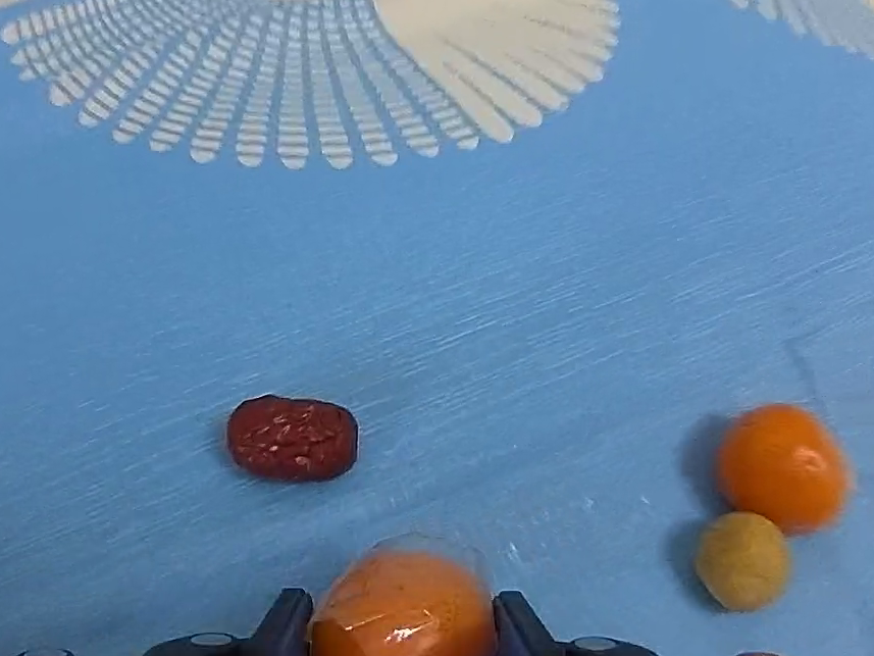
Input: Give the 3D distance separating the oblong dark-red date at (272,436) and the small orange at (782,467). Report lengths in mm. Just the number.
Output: 133
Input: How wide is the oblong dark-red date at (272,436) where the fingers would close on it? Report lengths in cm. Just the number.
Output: 2.0
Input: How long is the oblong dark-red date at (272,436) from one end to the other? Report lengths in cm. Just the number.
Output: 3.3
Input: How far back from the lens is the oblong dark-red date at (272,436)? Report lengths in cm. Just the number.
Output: 18.6
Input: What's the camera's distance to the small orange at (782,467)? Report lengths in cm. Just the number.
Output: 18.4
